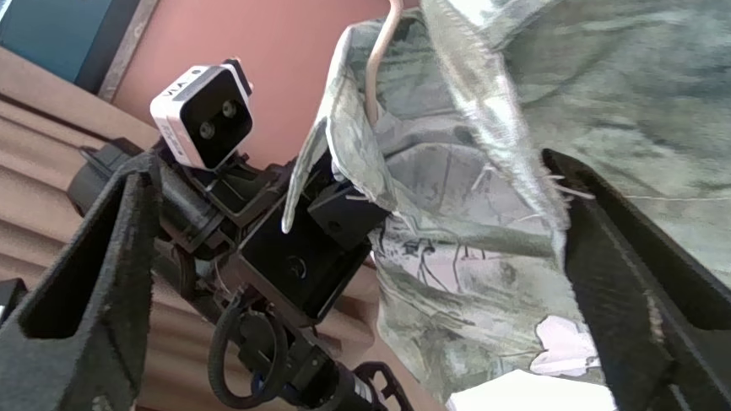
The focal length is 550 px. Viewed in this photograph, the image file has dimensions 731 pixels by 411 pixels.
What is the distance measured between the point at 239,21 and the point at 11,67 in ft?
1.91

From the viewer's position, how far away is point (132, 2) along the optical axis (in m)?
1.36

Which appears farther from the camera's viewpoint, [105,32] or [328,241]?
[105,32]

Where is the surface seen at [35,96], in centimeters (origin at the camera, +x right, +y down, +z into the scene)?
(-79.4, -26.1, 121.7)

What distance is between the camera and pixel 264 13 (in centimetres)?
145.9

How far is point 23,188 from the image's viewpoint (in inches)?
50.53

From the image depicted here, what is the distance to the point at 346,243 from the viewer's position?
0.27 m

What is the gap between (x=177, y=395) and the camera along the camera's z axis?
64.77 inches

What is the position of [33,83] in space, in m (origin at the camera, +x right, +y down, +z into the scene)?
(-0.794, -0.292, 1.209)

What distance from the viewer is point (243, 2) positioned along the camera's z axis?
1434 millimetres

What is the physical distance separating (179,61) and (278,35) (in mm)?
286

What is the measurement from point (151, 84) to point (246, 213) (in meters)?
1.31

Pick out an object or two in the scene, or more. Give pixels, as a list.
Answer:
- hanger (372, 53)

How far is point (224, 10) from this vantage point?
142.7 cm

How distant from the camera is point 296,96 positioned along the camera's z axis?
61.51 inches

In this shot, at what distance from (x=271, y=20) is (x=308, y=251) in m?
1.34

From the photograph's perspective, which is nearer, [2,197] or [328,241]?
[328,241]
